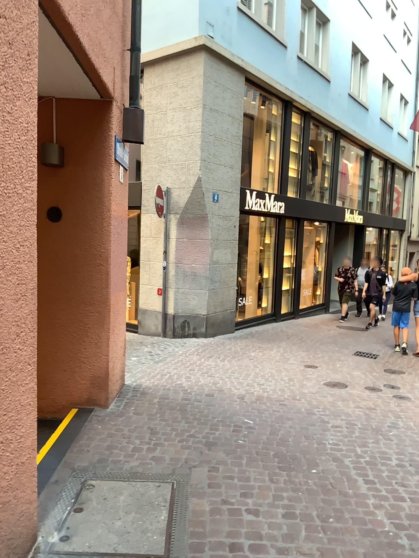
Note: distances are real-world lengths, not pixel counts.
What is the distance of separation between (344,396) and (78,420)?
2.75 meters

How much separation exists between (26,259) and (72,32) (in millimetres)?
1581

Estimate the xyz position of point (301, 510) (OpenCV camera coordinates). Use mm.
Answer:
(527, 1353, 2650)

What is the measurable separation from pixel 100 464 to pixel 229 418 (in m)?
1.38

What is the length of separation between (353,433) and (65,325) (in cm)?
266

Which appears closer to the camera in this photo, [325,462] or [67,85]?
[325,462]

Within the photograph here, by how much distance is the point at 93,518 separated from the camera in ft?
8.10

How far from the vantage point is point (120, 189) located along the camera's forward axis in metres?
4.42

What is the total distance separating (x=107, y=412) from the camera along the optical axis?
13.5 ft

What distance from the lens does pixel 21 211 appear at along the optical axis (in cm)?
189

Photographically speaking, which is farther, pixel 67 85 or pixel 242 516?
pixel 67 85

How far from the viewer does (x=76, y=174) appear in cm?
404

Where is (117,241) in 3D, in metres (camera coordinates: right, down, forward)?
(-0.89, -0.30, 4.56)

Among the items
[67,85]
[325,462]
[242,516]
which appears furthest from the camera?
[67,85]

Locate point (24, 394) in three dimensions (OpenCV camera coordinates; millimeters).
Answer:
(-772, 509, 1944)

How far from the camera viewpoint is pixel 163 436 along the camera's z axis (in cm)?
364

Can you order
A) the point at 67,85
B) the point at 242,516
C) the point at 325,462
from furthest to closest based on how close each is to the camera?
1. the point at 67,85
2. the point at 325,462
3. the point at 242,516

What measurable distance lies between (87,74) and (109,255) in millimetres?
1630

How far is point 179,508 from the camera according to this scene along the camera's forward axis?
262cm

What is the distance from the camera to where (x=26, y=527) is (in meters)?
2.14

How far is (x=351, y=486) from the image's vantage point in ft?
9.75

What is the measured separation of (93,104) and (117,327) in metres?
2.13
